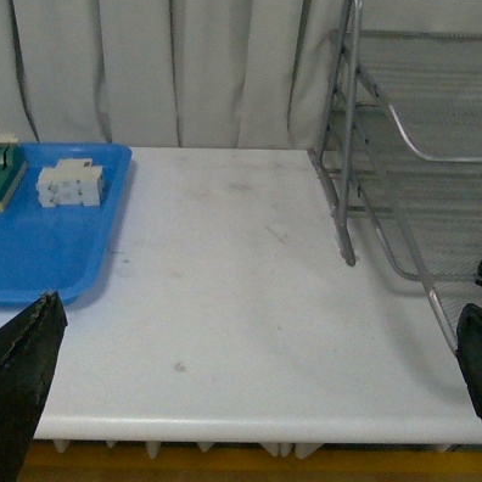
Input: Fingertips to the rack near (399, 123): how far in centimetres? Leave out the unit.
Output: 35.7
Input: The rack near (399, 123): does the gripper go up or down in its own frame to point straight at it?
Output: down
